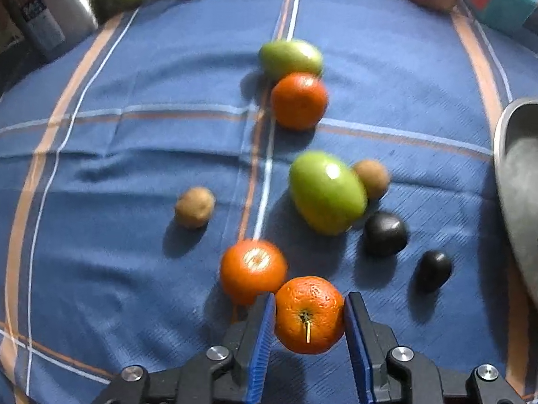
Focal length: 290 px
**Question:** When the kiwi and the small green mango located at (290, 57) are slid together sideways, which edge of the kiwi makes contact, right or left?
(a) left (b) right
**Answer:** (a)

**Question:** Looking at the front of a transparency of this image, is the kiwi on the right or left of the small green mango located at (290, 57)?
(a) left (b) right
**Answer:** (b)

